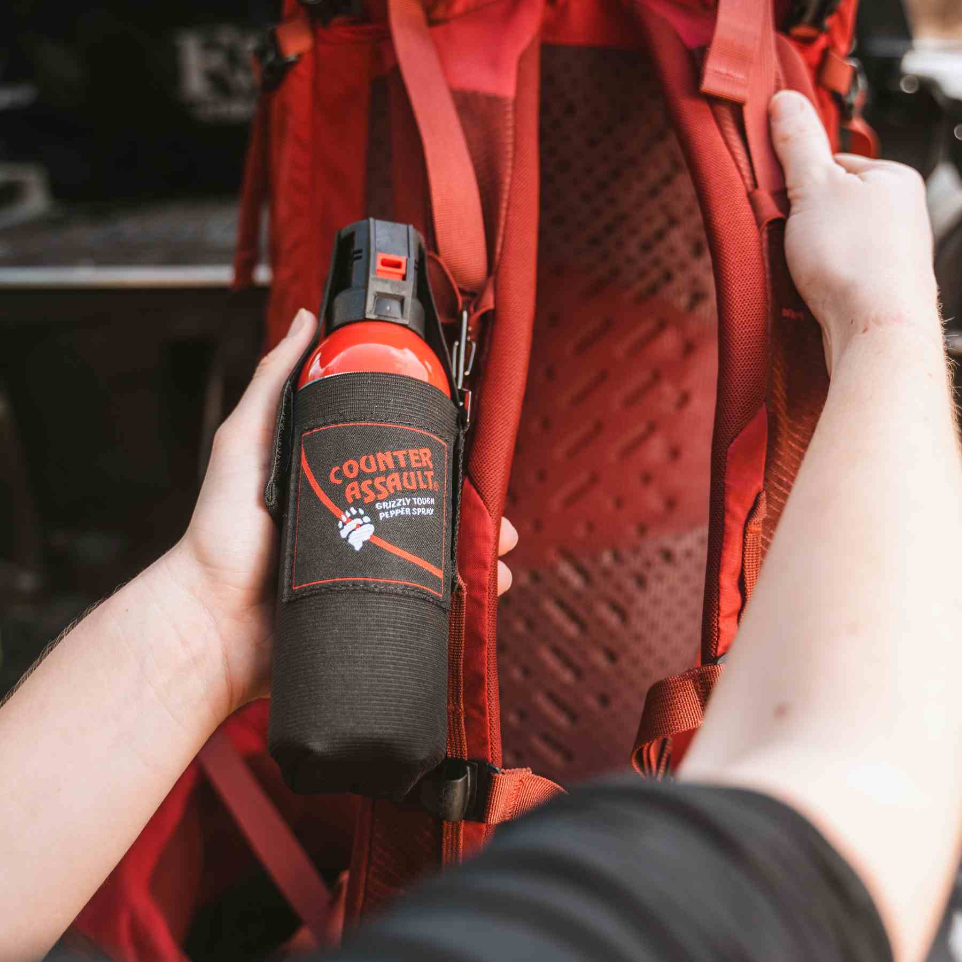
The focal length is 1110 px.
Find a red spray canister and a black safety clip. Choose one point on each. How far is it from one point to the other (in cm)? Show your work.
Red spray canister: at (365, 532), depth: about 42.9 cm
Black safety clip: at (458, 789), depth: about 46.0 cm
Offset across the image: about 11.3 cm
Depth offset = 46.0 - 42.9 = 3.1 cm
Straight-line distance = sqrt(offset across the image^2 + depth offset^2) = sqrt(11.3^2 + 3.1^2) = 11.7 cm
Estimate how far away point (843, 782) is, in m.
0.317
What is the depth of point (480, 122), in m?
0.531
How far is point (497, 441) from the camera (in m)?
0.483
